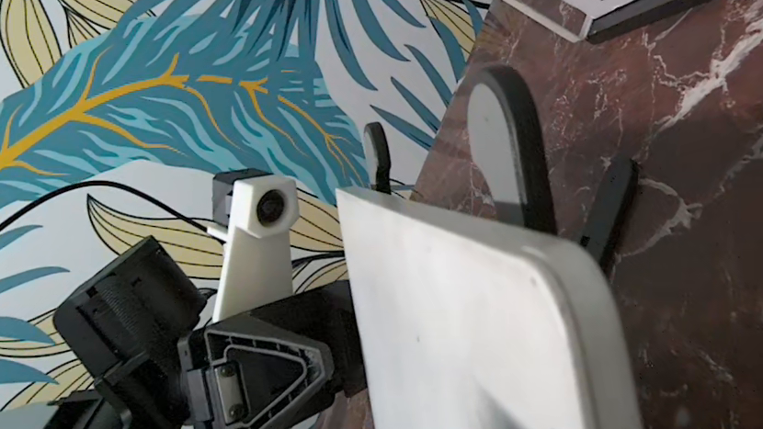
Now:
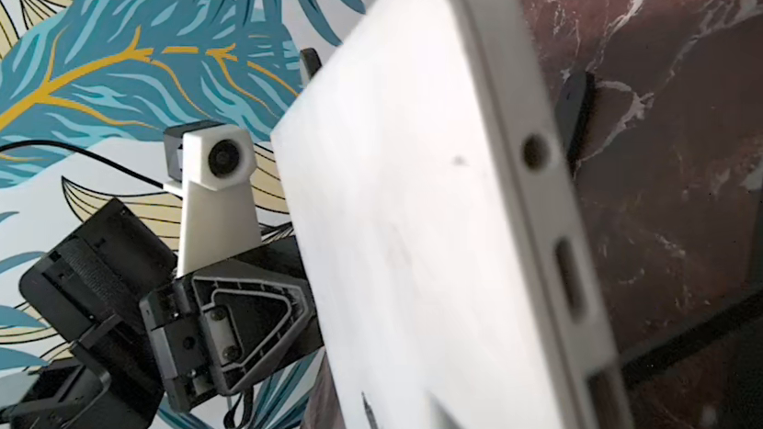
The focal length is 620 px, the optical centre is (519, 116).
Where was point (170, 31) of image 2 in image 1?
[206, 60]
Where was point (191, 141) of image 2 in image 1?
[242, 188]
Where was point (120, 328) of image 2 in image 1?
[145, 367]
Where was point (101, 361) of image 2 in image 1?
[123, 398]
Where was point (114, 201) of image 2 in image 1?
[154, 242]
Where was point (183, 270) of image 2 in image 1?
[217, 317]
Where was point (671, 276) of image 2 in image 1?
[716, 399]
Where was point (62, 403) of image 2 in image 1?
out of view
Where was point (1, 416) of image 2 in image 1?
out of view
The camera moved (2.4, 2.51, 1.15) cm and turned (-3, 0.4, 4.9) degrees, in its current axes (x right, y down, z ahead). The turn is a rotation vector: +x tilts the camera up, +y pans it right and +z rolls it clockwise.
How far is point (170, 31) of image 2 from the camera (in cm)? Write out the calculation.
Same point in image 1: (206, 60)
Lens distortion: small
Corrected for the turn = (206, 60) rotated by (3, -0.4, -4.9) degrees = (194, 54)
Shift in x = 194 - 170 = 24 px
Pixels from centre = 194 - 519 = -325 px
Depth = (focal length * move right - pixels from centre * move ahead) / shift = (620 * 2.4 - (-325) * 1.15) / 24 = (1488 - (-373.75)) / 24 = 1861.75 / 24 = 77.6 cm
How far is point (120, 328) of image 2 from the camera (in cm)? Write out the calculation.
Same point in image 1: (145, 367)
Lens distortion: small, but non-square pixels can throw off triangulation
Estimated depth: about 41.2 cm
